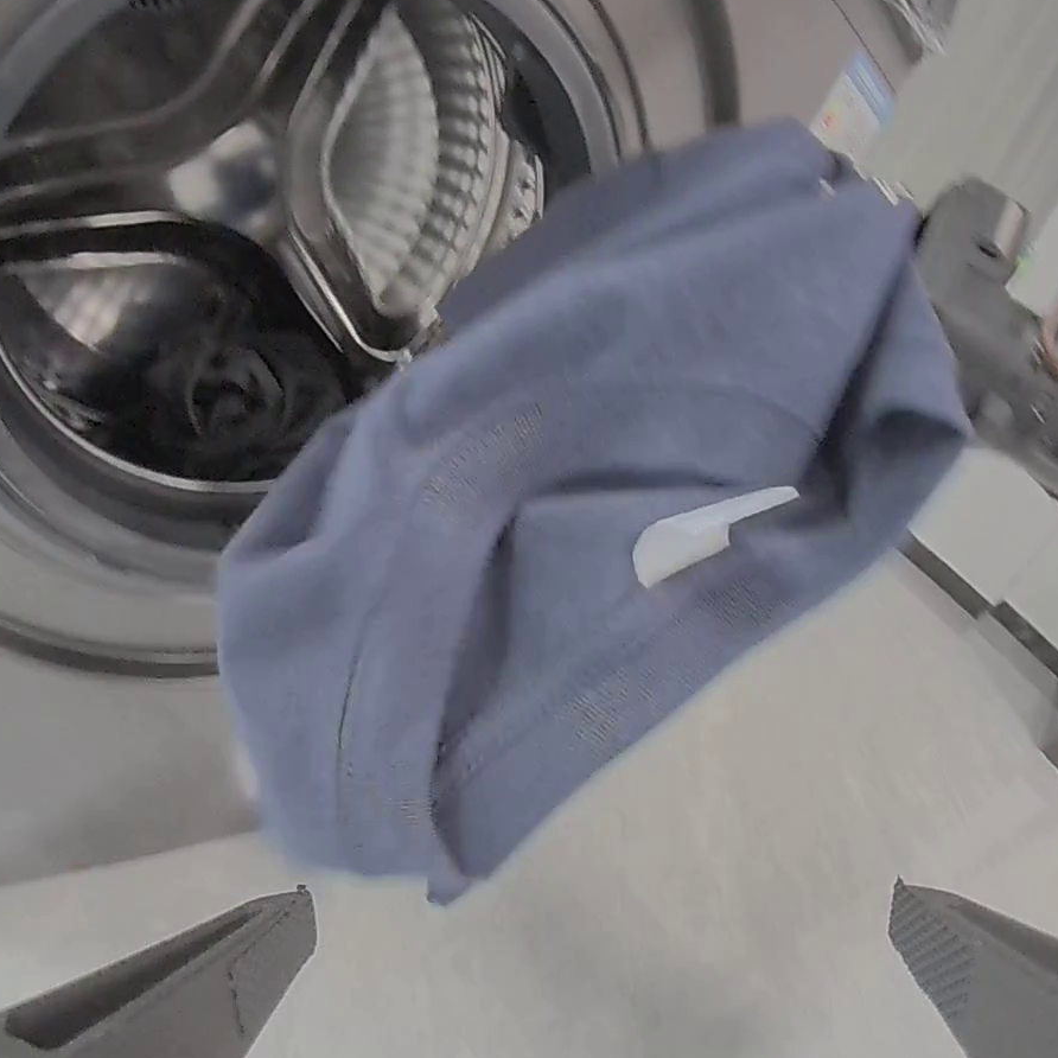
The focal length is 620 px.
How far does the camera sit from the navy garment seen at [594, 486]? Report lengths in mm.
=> 148 millimetres
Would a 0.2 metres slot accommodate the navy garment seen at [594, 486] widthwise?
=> yep
